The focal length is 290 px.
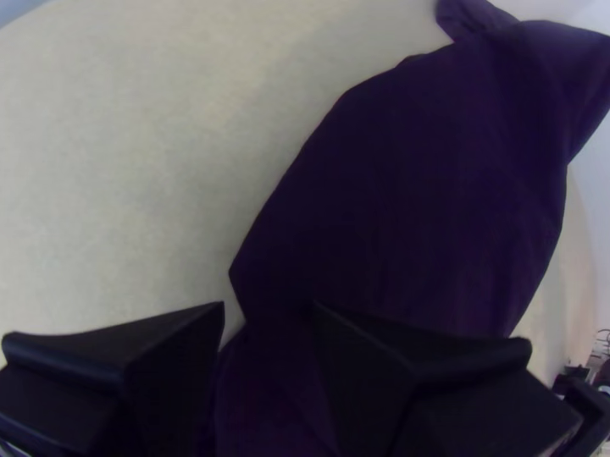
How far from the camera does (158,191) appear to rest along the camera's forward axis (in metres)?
0.150

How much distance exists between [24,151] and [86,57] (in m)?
0.087

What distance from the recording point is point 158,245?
146 mm

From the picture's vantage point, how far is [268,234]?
159mm

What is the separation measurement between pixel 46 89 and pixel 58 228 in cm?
11.5

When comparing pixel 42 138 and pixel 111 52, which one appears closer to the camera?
pixel 42 138

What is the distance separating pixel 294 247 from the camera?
157mm

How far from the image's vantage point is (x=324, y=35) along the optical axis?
212 mm

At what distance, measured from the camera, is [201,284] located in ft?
0.490

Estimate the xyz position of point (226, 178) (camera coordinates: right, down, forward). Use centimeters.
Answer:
(-4.5, -2.9, 16.4)

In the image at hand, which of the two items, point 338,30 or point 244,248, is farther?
point 338,30

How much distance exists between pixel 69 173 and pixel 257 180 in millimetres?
120

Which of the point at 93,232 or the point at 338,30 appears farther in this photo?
the point at 338,30

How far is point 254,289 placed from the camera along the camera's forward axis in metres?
0.148

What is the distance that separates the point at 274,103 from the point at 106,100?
116mm

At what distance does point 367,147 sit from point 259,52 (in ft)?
0.351

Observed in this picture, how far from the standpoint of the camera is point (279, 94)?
7.33 inches

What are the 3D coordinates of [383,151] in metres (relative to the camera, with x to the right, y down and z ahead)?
(0.054, -0.051, 0.189)

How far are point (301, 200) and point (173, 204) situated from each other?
73 millimetres

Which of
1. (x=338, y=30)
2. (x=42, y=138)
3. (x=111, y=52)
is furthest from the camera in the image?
(x=338, y=30)

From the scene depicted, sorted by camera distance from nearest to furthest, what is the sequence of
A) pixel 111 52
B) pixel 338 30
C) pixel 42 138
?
pixel 42 138
pixel 111 52
pixel 338 30

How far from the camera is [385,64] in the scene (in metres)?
0.227

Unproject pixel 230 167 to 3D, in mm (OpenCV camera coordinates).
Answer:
(-43, -37, 166)
